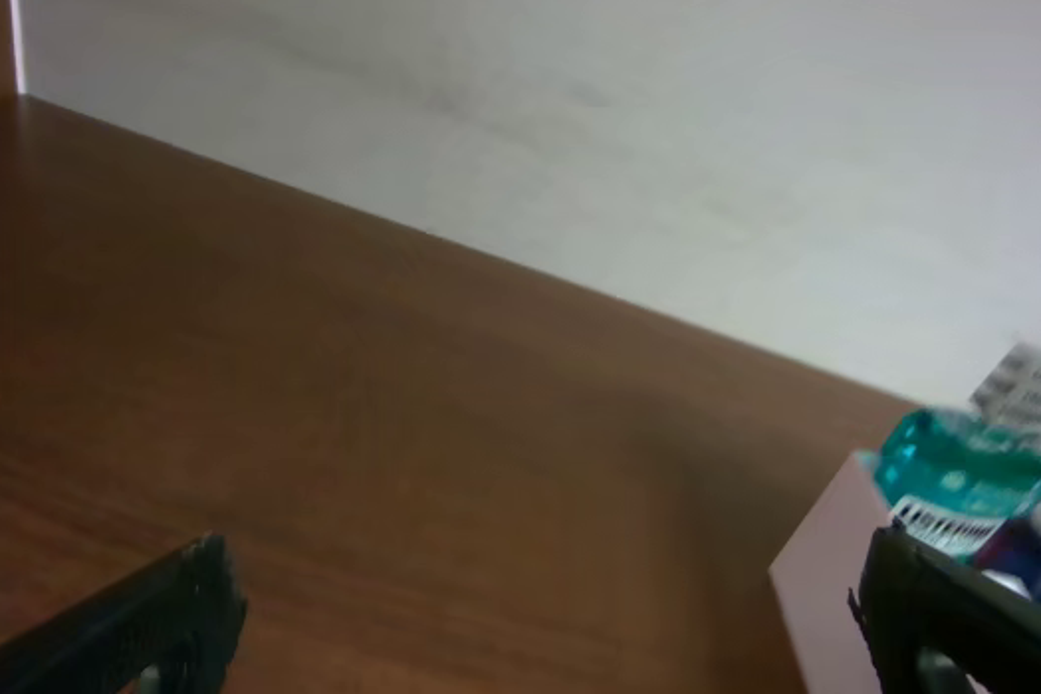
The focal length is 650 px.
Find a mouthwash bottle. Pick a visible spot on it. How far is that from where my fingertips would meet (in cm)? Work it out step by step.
Where the fingertips would meet: pixel (549, 566), depth: about 9.5 cm
Mouthwash bottle: pixel (964, 472), depth: about 28.5 cm
Forward = object depth - fingertip depth = 28.5 - 9.5 = 19.0 cm
Right of the fingertips: about 18.4 cm
Down from the fingertips: about 2.6 cm
Distance = sqrt(forward^2 + right^2 + down^2) = sqrt(19.0^2 + 18.4^2 + 2.6^2) = 26.6 cm
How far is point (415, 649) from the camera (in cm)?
26.4
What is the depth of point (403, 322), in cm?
47.8
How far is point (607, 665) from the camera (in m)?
0.29
